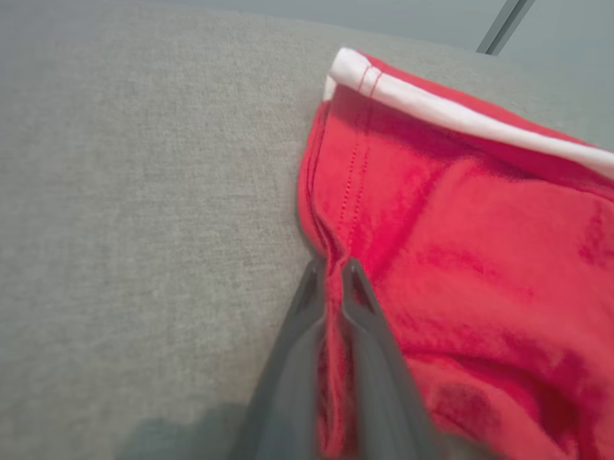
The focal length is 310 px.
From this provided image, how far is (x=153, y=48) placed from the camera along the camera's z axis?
157 millimetres

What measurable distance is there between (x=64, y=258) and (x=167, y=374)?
0.144 feet

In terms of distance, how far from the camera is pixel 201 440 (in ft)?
0.249

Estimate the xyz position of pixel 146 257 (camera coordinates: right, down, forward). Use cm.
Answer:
(-4.6, 0.8, 9.6)

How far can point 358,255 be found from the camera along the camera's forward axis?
10.7cm

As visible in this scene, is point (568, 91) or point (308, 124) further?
point (568, 91)

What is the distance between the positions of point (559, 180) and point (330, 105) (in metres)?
0.122

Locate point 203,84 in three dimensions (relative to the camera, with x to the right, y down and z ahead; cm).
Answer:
(-4.7, -6.6, 14.6)

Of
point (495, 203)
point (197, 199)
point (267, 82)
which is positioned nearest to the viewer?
point (197, 199)

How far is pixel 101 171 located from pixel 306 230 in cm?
7.0

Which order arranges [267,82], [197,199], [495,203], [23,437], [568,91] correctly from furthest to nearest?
1. [568,91]
2. [267,82]
3. [495,203]
4. [197,199]
5. [23,437]

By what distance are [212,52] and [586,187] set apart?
0.675 feet

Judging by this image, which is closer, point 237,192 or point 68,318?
point 68,318

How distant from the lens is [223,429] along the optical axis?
7.8 cm

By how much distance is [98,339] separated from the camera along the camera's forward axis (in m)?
0.083

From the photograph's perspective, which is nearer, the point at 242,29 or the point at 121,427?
the point at 121,427

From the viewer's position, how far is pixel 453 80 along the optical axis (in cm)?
20.4

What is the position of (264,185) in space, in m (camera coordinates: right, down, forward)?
(-0.016, -0.016, 0.118)

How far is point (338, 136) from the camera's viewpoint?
0.452ft

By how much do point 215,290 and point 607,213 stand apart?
0.576ft

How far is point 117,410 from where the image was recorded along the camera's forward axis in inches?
3.01

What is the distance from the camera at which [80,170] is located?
0.108m

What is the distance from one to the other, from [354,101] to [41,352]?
0.479 feet
